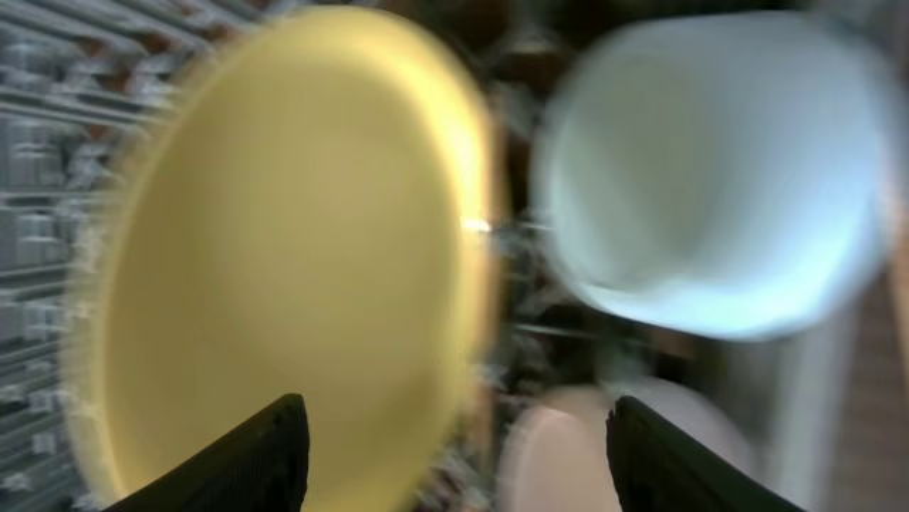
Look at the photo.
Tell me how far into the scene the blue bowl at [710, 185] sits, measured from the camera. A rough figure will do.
13 centimeters
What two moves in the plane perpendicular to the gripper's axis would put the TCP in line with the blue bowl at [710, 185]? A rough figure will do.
right by 7 centimeters, up by 3 centimeters
